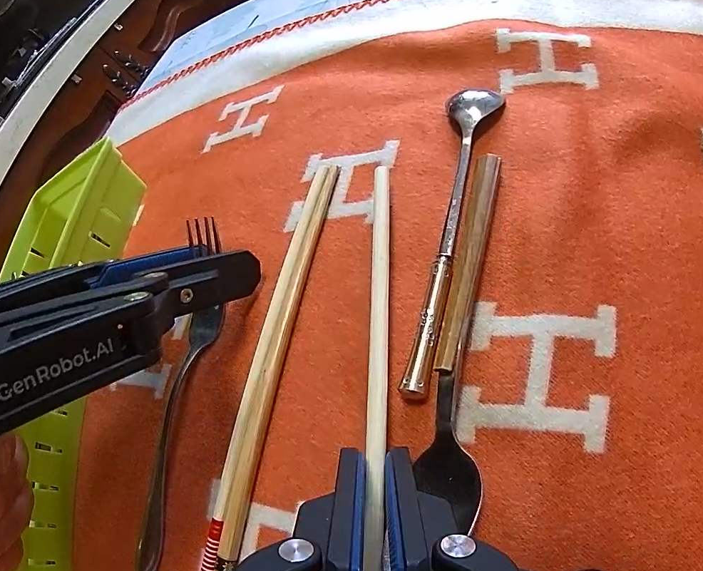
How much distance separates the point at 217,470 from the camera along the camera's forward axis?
150mm

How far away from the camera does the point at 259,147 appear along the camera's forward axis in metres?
0.23

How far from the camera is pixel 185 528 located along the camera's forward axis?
0.476 ft

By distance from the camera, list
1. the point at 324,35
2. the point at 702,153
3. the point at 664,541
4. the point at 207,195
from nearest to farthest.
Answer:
the point at 664,541, the point at 702,153, the point at 207,195, the point at 324,35

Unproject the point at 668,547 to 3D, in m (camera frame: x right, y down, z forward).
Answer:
(0.086, 0.066, 0.078)

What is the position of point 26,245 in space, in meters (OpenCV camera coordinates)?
(-0.256, -0.043, 0.276)

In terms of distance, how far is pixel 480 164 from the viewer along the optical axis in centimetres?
15.6

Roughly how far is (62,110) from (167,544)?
0.55m

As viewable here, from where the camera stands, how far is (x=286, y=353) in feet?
0.52

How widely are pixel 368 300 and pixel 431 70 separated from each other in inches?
5.03

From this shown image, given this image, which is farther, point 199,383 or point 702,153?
point 199,383

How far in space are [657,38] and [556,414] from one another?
19.8 cm

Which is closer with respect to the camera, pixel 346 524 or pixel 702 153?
pixel 346 524

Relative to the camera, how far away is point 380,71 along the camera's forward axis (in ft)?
0.71

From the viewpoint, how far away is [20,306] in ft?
0.44

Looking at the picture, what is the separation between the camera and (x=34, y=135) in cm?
41.4

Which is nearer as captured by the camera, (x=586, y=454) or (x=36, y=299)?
(x=586, y=454)

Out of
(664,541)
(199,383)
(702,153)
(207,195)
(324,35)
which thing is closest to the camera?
(664,541)

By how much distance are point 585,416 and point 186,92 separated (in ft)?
1.16

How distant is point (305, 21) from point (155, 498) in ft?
1.07

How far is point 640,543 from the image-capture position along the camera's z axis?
0.272 feet

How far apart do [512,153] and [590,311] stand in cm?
7.1

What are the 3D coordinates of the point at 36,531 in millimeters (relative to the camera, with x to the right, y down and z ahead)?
(-164, 115, 153)
